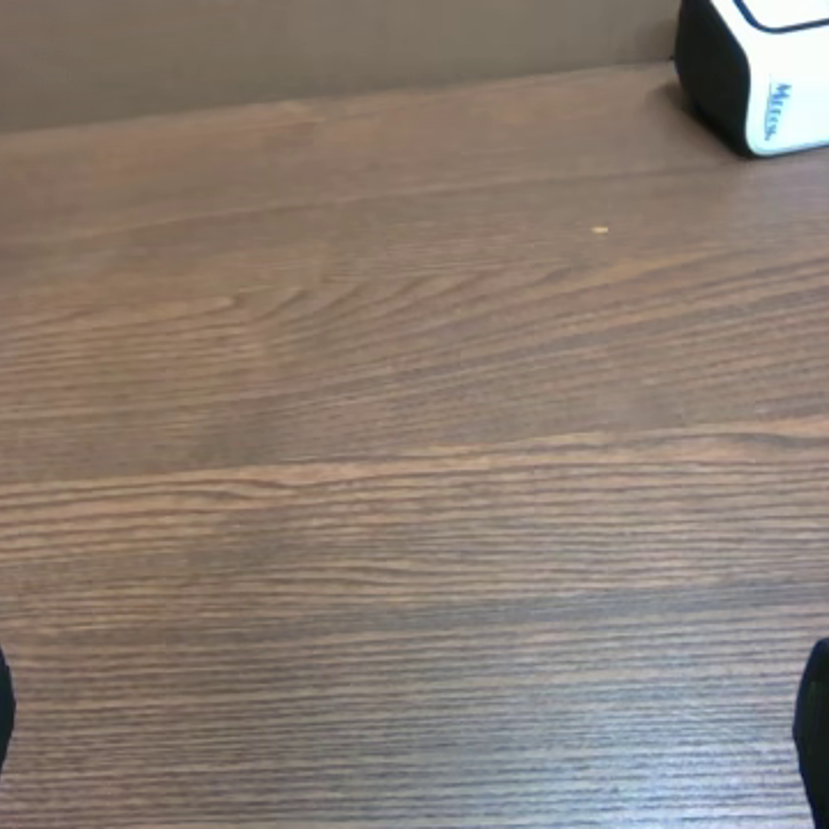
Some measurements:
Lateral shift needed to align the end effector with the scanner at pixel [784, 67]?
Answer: Approximately 22.0 cm right.
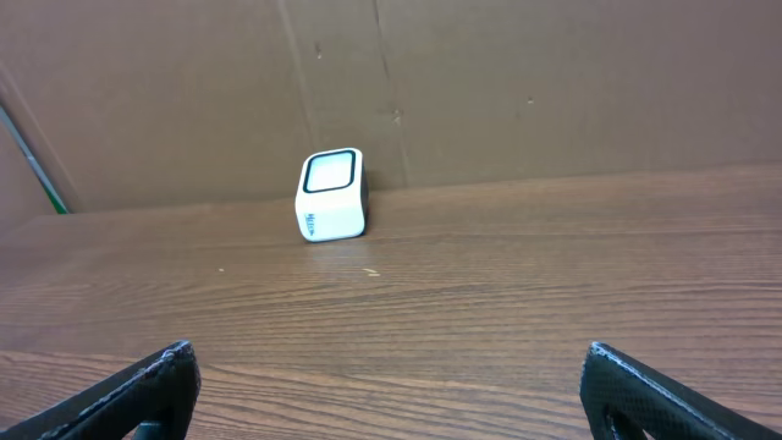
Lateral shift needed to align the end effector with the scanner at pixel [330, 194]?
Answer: Approximately 7.8 cm left.
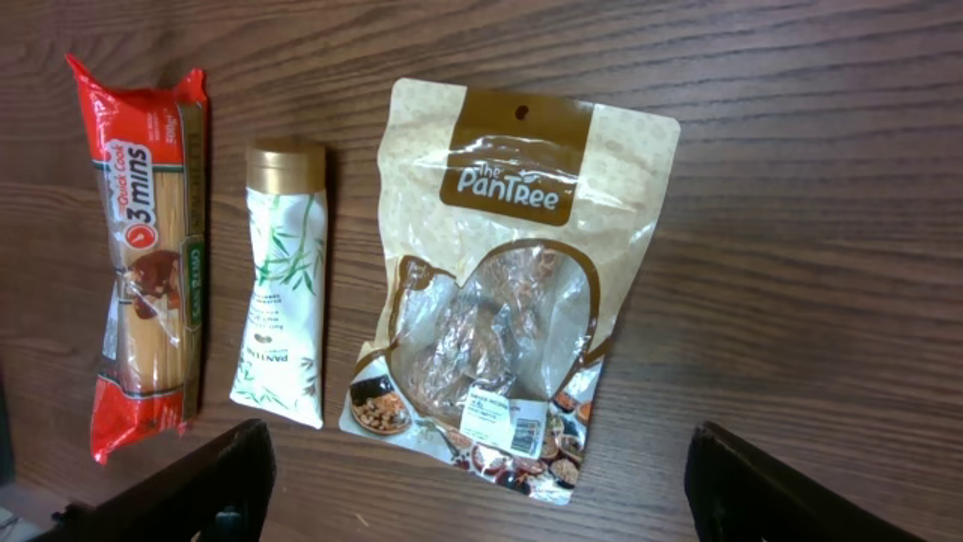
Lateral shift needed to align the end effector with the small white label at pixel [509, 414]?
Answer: Approximately 1.8 cm right.
